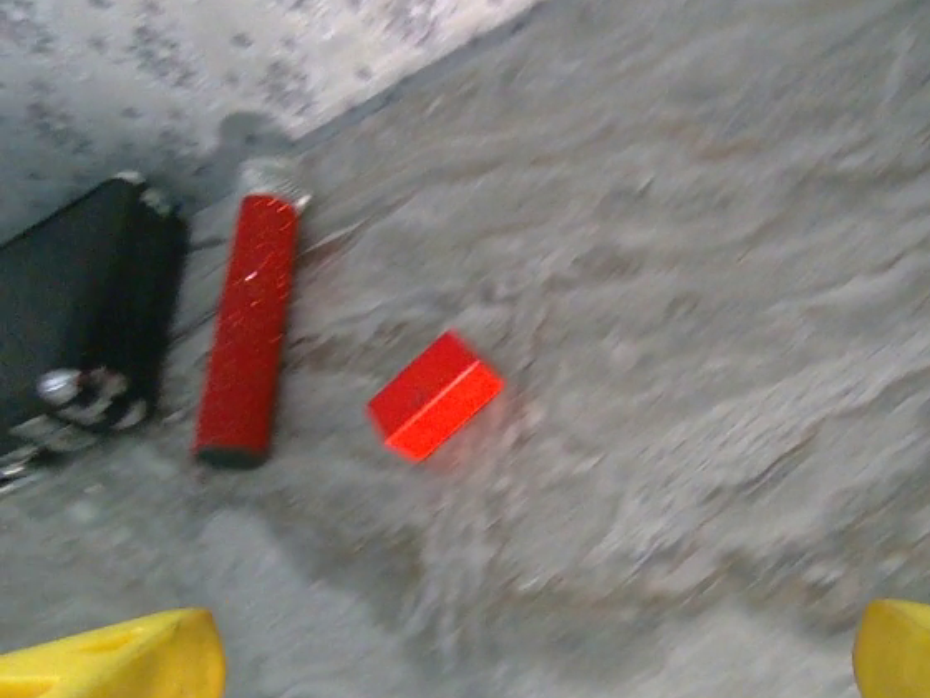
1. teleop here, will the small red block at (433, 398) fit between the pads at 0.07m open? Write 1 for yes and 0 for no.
1
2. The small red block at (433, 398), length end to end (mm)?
61mm
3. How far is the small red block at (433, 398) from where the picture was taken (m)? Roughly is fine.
0.31m
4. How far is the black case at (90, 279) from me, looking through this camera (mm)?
443mm
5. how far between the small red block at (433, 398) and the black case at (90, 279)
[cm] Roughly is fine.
30cm
